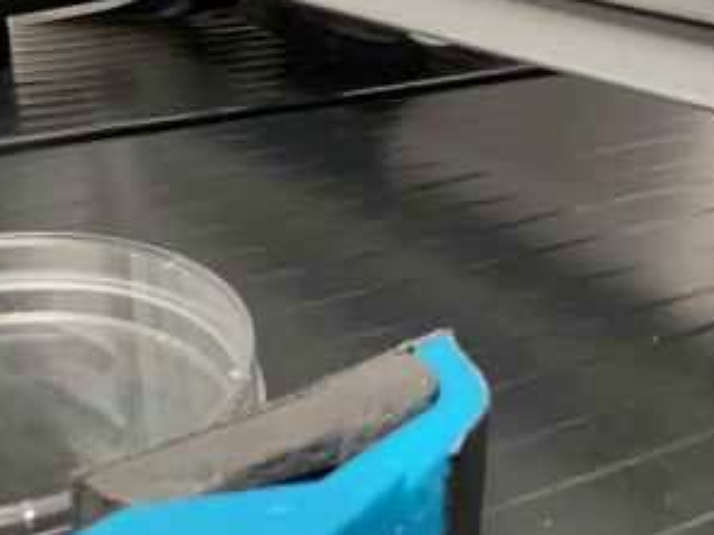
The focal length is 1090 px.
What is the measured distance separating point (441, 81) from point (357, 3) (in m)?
0.08

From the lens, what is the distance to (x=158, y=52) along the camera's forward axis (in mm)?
447

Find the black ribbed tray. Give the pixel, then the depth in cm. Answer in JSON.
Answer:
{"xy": [712, 311], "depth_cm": 25.6}

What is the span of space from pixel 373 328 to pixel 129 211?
91 millimetres

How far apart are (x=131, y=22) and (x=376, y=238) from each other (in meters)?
0.25

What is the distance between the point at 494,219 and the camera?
302mm

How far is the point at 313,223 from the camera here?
0.967 feet

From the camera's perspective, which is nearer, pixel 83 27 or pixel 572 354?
pixel 572 354

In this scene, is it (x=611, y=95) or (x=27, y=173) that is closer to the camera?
(x=27, y=173)

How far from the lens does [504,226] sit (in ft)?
0.97

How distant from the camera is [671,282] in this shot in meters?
0.27

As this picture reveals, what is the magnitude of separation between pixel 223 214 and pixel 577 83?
180 millimetres

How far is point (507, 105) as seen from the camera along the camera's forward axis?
39.4 cm

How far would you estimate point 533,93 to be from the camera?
406mm

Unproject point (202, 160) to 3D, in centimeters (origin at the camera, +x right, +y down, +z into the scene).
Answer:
(-4.8, -3.3, 33.6)

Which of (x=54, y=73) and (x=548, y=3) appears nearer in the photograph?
(x=548, y=3)

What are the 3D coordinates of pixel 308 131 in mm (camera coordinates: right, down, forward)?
(-16, -45, 363)

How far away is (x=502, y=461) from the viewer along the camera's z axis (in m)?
0.20
